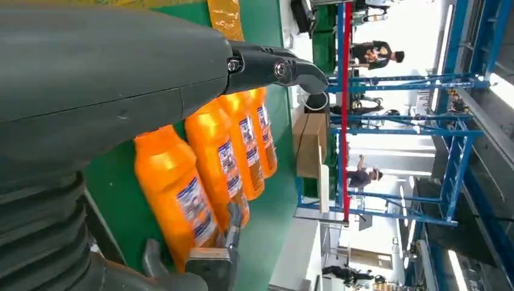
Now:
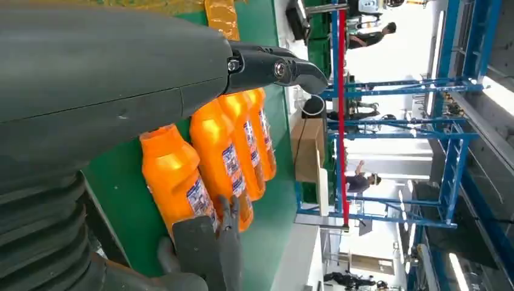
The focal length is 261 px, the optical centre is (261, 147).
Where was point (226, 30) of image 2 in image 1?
[228, 22]
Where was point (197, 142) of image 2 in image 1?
[192, 138]
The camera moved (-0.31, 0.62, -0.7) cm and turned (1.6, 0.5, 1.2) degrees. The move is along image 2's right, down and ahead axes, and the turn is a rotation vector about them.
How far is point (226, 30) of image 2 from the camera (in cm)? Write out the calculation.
In image 1: (228, 22)
Lens distortion: small
Without the rotation = (228, 22) rotated by (-1.6, -0.5, -1.2) degrees = (224, 31)
Parallax in x = 224 - 226 = -2 px, too small to triangulate
Depth: about 54.4 cm
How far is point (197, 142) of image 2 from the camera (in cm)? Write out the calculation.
In image 1: (192, 138)
Lens distortion: small
Without the rotation = (192, 138) rotated by (-1.6, -0.5, -1.2) degrees = (189, 147)
Parallax in x = 189 - 197 = -8 px, too small to triangulate
Depth: about 41.2 cm
